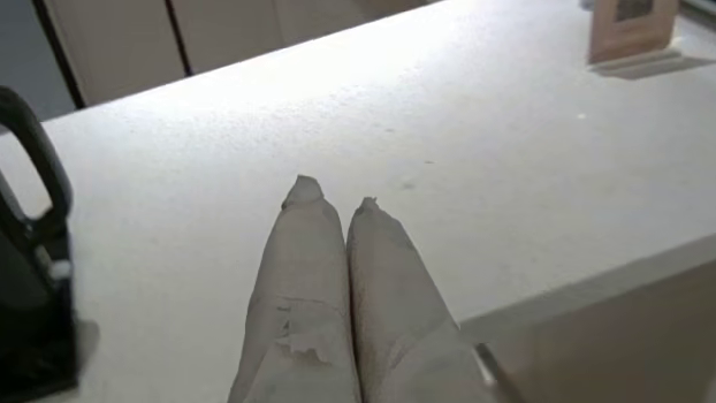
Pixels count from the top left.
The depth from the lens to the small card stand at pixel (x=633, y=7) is 92 cm.
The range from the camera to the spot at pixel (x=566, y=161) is 82 cm.
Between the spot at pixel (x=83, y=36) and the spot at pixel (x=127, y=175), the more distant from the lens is the spot at pixel (x=83, y=36).
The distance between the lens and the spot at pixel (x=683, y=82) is 91 cm.
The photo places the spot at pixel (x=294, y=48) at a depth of 105 cm.
